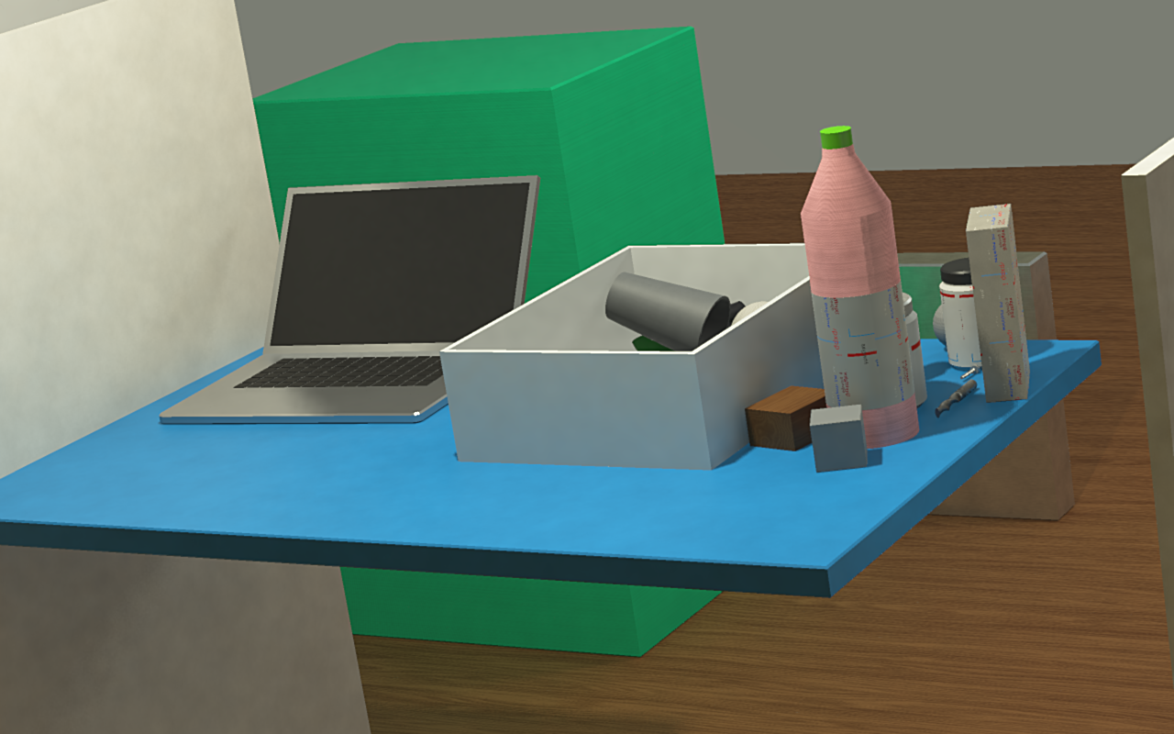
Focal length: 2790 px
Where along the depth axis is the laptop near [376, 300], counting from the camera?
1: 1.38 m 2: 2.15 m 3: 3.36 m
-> 3
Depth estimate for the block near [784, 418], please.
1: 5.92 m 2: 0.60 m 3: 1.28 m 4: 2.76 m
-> 4
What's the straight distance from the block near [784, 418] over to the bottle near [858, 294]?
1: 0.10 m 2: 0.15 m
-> 2
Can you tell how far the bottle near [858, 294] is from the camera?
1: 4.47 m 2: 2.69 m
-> 2
